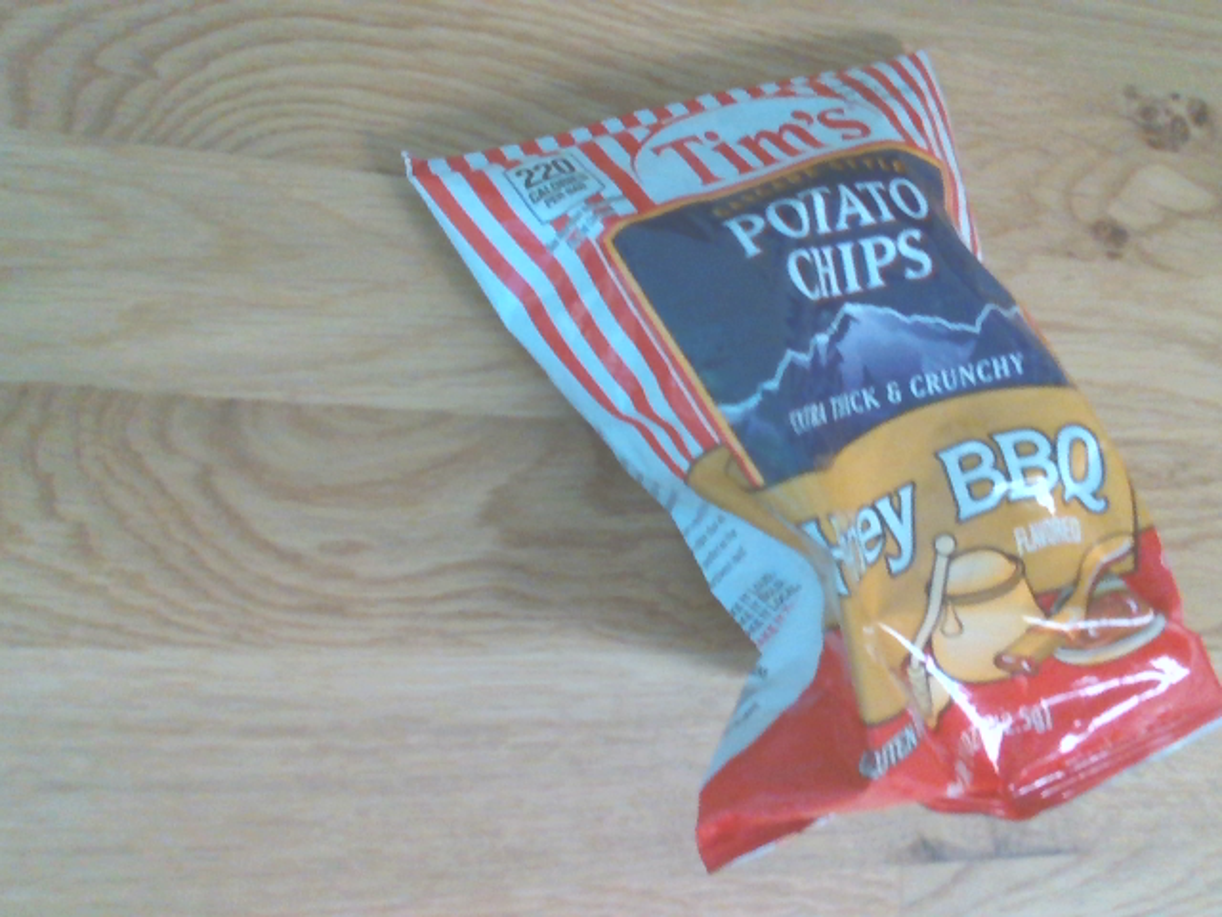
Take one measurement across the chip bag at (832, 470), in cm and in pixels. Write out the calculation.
Real size: about 15.6 cm
Edges: (676, 106), (979, 811)
Size in the image = sqrt((979 - 676)^2 + (811 - 106)^2) = 767 px
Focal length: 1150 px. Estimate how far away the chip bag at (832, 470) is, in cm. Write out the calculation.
Distance = focal length * real size / size in the image = 1150 * 15.6 / 767 = 23.4 cm
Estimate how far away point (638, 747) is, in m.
0.251
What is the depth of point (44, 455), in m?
0.220
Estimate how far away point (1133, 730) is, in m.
0.236
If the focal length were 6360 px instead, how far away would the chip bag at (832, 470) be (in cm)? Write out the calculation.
Distance = focal length * real size / size in the image = 6360 * 15.6 / 767 = 129.4 cm
